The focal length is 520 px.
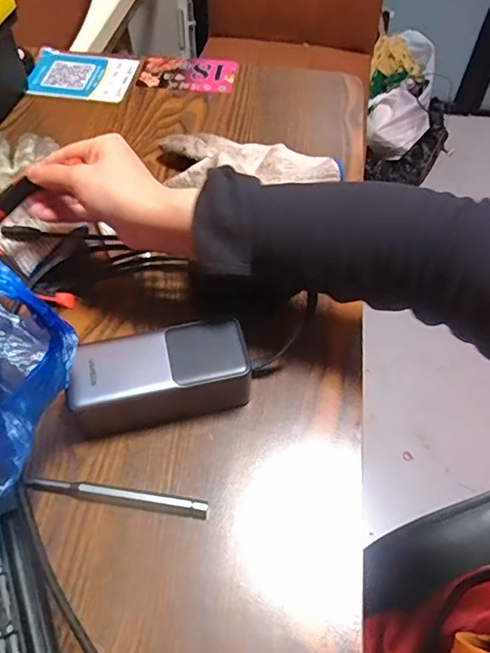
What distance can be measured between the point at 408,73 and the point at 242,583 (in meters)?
1.450

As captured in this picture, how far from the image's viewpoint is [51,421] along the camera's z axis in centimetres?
39.5

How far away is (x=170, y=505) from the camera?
35.3cm

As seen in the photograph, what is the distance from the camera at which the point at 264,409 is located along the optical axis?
0.401 metres

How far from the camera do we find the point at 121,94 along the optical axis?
61.7 centimetres

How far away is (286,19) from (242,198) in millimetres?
987

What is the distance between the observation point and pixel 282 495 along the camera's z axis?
3.555ft

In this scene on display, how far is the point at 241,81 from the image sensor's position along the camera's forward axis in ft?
2.076

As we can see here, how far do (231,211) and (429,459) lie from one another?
925 millimetres

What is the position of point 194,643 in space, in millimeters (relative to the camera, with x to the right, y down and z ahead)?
(-31, 194, 317)

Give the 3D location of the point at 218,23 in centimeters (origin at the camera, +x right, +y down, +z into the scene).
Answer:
(-6.3, -72.2, 123.3)

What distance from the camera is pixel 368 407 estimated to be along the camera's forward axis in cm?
113.7

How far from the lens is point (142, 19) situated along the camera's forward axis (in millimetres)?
1137

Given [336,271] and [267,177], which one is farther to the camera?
[267,177]

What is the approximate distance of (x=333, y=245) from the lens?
32.5 cm

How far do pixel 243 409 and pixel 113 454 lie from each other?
0.102 metres

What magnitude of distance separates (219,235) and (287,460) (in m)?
0.847

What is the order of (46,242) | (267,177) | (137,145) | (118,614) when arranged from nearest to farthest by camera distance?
1. (118,614)
2. (46,242)
3. (267,177)
4. (137,145)

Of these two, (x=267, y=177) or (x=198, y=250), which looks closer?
(x=198, y=250)

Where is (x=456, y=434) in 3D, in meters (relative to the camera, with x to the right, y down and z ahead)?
(0.445, 0.227, 1.086)

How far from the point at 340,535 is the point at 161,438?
76.8 cm

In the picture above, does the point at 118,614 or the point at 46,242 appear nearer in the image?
the point at 118,614

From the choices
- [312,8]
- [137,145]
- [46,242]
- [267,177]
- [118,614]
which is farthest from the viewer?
[312,8]
